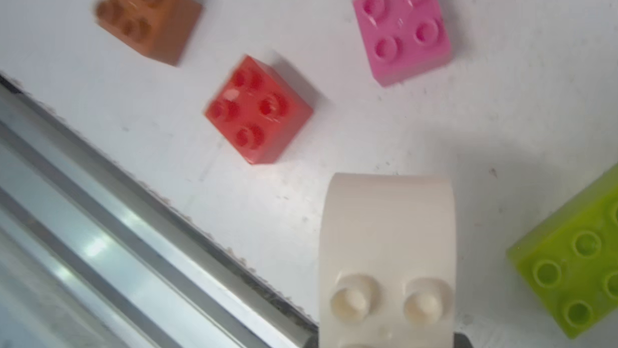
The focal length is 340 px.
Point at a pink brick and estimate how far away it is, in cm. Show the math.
Location: (399, 12)
Opposite edges: (363, 40), (441, 16)
Size in pixels = √((441 − 363)² + (40 − 16)²) = 82 px
Actual size ≈ 2.9 cm
Depth = focal length × actual size ÷ size in pixels = 340 × 2.9 ÷ 82 = 12.0 cm
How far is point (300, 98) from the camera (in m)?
0.151
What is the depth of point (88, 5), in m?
0.175
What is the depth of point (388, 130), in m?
0.145
